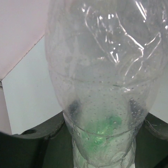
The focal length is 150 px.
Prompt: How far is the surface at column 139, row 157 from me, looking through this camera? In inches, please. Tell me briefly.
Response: 3.6 inches, roughly.

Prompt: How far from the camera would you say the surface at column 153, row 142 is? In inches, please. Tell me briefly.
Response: It's 2.4 inches away.

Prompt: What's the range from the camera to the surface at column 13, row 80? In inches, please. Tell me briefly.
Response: Around 25.1 inches.

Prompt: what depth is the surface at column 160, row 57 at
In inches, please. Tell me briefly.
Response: About 12.1 inches from the camera.

